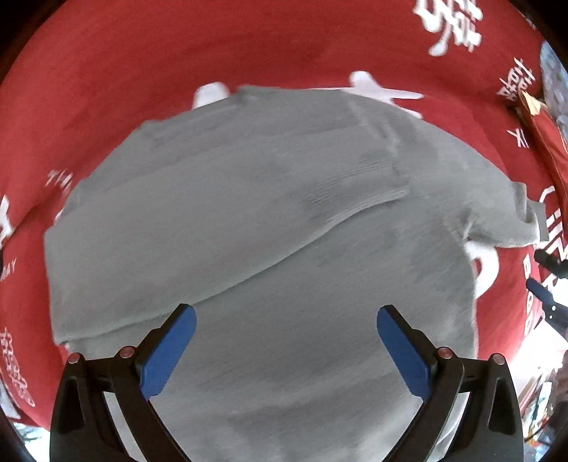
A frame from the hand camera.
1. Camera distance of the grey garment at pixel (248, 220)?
Around 0.164 metres.
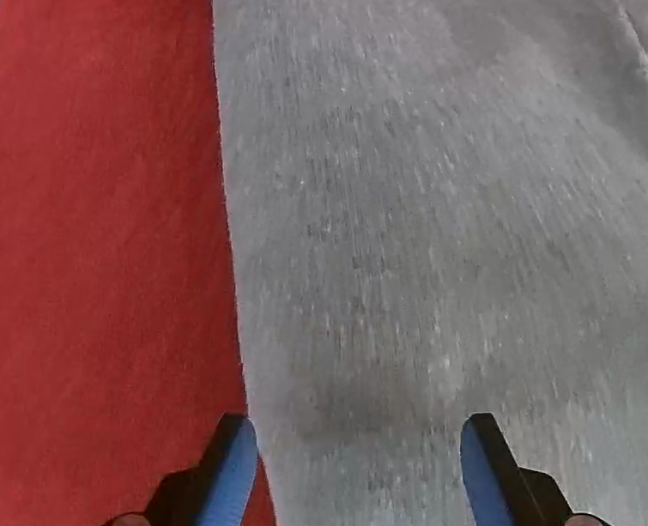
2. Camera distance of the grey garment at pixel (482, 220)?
Around 0.141 metres.
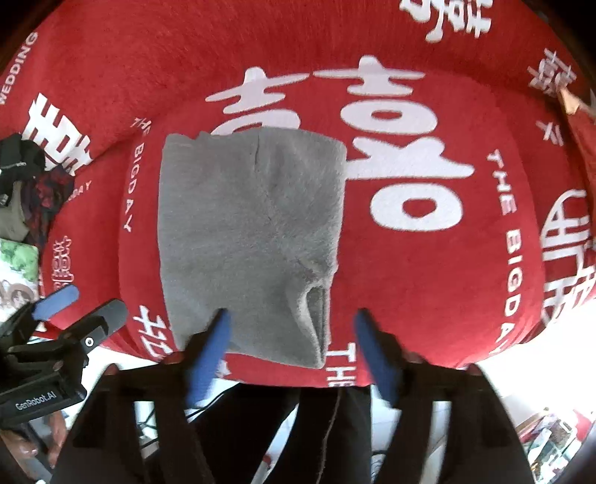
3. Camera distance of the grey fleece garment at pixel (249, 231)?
Around 0.236 metres.
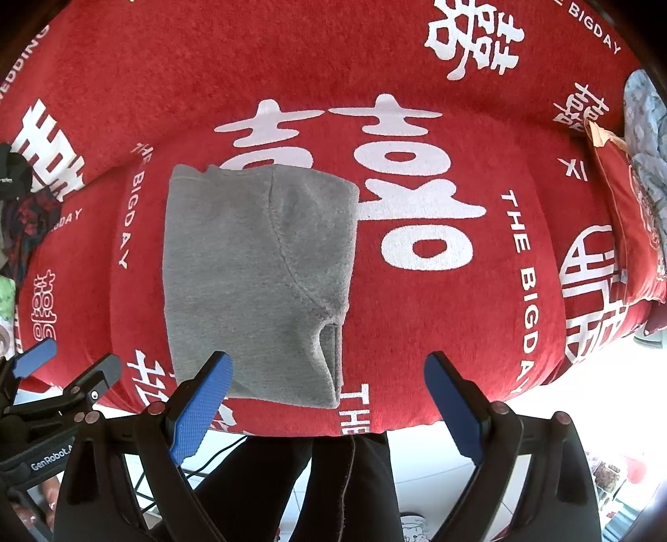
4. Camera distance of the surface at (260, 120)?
Around 0.355 metres.
